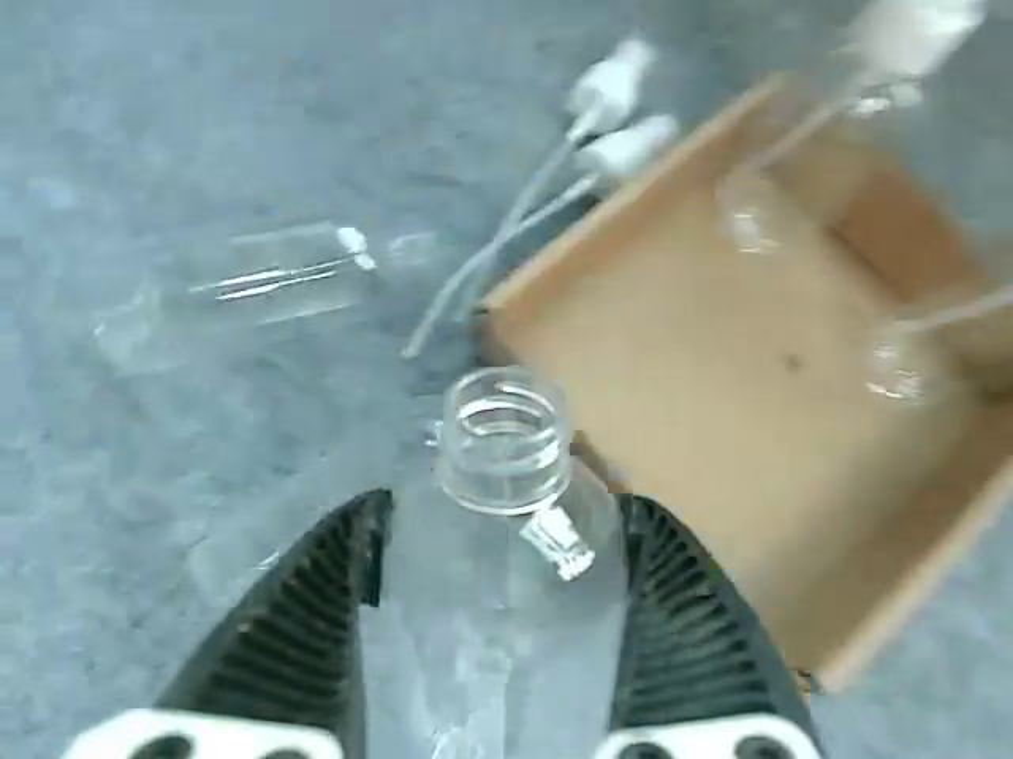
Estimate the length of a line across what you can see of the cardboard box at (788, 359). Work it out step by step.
Actual size ≈ 15.5 cm
Edge pixels: (623, 190), (969, 544)
Size in pixels = √((969 − 623)² + (544 − 190)²) = 495 px
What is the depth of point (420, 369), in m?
0.257
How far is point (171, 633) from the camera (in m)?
0.223
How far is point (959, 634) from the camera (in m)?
0.250
